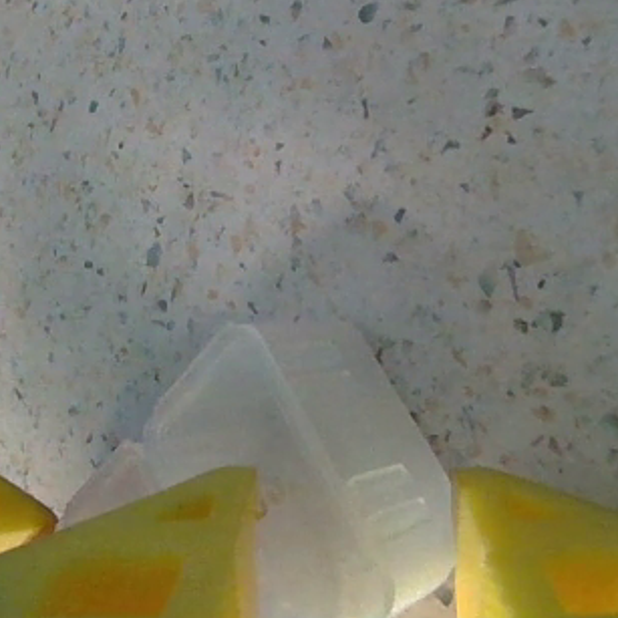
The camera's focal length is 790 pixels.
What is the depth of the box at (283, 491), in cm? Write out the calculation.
Physical size ≈ 4.2 cm
Opposite edges: (167, 392), (414, 602)
Apparent size = √((414 - 167)² + (602 - 392)²) = 324 px
Distance from the camera = focal length · physical size / apparent size = 790 · 4.2 / 324 = 10.2 cm
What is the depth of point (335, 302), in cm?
12.0
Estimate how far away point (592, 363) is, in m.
0.093
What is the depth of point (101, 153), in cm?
16.4
